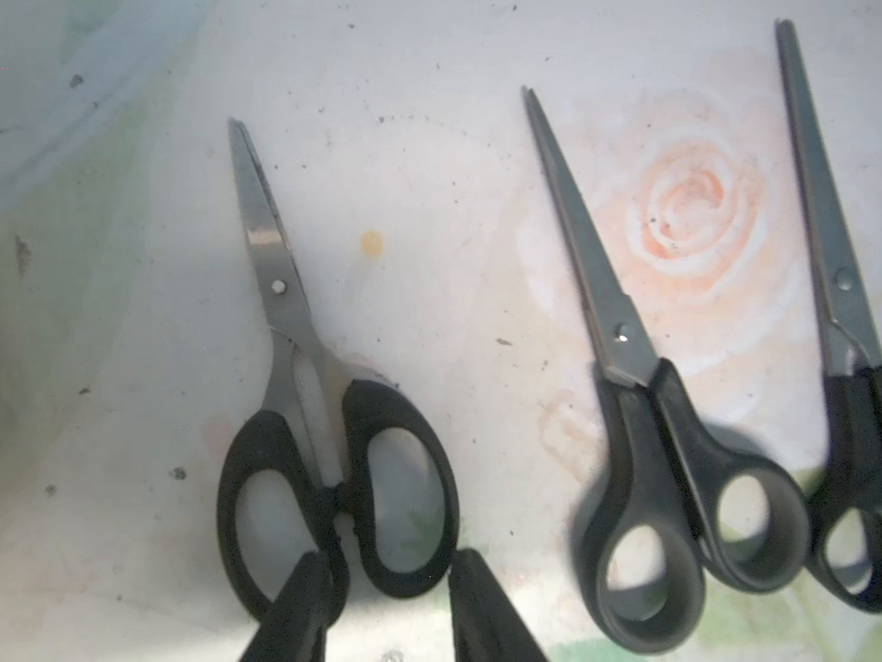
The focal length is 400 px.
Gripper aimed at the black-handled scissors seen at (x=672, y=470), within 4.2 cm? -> no
